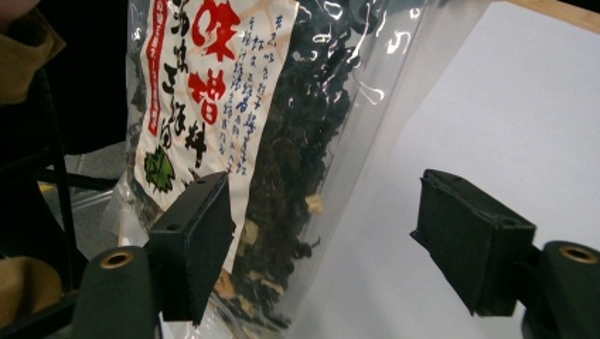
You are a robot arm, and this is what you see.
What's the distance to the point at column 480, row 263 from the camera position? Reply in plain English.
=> The range from the camera to the point at column 480, row 263 is 7 cm.
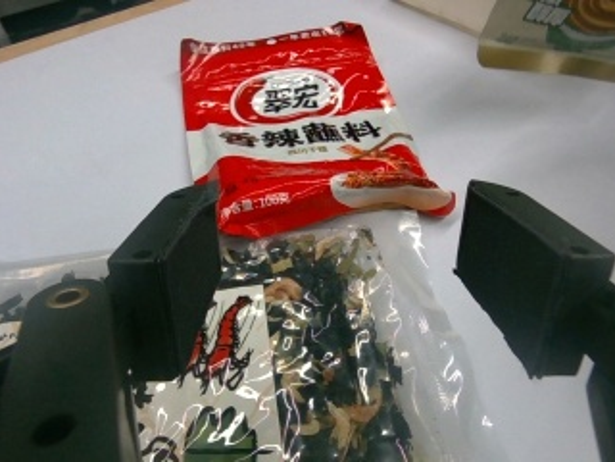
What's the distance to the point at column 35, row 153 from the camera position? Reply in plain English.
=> The range from the camera to the point at column 35, row 153 is 28 cm.
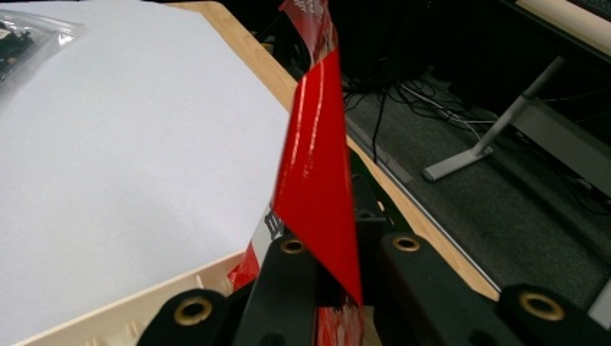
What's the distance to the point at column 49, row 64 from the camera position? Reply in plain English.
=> The range from the camera to the point at column 49, row 64 is 41 cm.
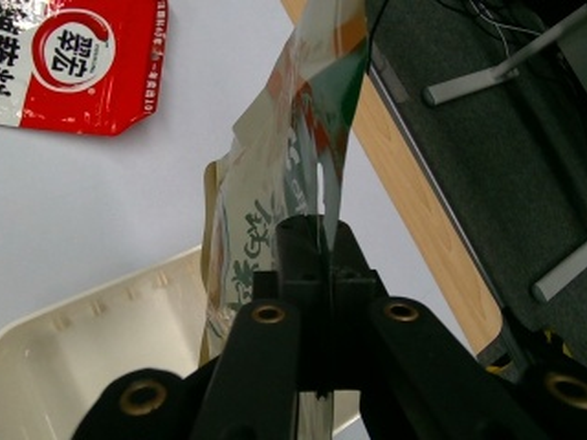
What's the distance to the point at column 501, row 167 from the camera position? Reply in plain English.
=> The range from the camera to the point at column 501, row 167 is 152 cm.
